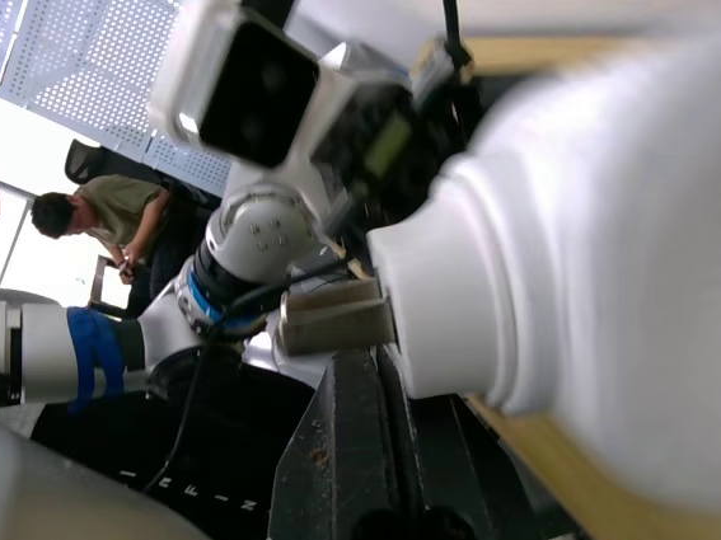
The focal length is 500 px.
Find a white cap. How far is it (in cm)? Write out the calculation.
Location: (438, 261)
Edge pixels: (423, 209), (471, 392)
Apparent span = √((471 − 423)² + (392 − 209)²) = 189 px
Real span ≈ 2.7 cm
Depth = focal length × real span ÷ apparent span = 500 × 2.7 ÷ 189 = 7.1 cm
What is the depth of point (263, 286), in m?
0.307
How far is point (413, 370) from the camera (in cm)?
6.6
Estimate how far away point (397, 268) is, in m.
0.068
